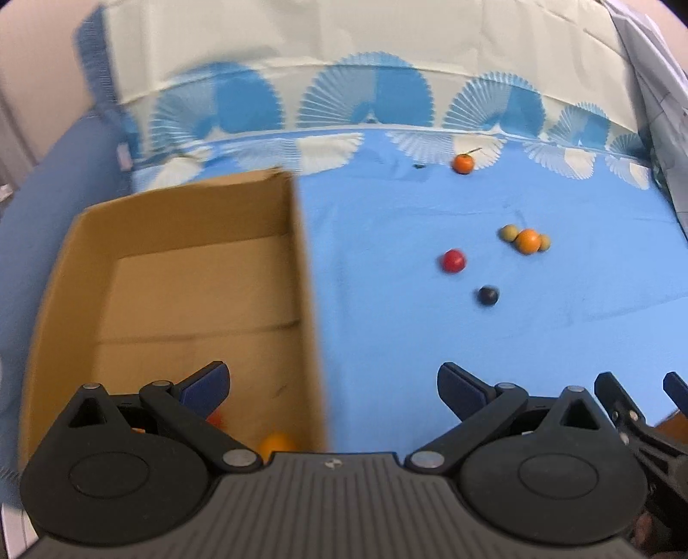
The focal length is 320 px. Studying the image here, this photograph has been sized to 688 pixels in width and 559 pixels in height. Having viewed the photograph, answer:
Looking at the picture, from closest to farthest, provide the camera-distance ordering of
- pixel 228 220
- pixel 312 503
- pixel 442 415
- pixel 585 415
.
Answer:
pixel 312 503
pixel 585 415
pixel 442 415
pixel 228 220

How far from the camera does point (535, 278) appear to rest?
1.297 ft

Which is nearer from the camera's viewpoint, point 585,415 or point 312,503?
point 312,503

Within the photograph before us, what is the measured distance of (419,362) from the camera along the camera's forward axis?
342 millimetres

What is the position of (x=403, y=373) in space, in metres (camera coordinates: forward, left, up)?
(0.336, -0.074, -0.094)

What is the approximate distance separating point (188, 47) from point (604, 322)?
0.813 meters

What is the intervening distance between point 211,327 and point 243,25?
1.640 ft

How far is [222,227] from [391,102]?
1.354ft

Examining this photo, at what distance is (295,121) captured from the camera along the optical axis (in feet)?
1.791

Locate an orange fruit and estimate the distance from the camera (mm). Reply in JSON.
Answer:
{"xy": [277, 443], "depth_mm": 242}

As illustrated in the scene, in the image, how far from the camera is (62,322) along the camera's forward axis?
252 millimetres

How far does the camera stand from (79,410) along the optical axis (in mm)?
65

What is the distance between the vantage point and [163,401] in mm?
77

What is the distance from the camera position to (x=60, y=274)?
0.259 meters

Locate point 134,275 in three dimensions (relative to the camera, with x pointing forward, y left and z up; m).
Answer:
(0.369, 0.271, 0.017)

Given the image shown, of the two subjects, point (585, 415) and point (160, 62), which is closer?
point (585, 415)

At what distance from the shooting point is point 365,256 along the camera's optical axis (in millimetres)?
423

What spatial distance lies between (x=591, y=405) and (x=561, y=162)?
0.718 meters

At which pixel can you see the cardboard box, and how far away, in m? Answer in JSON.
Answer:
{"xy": [189, 241], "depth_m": 0.388}
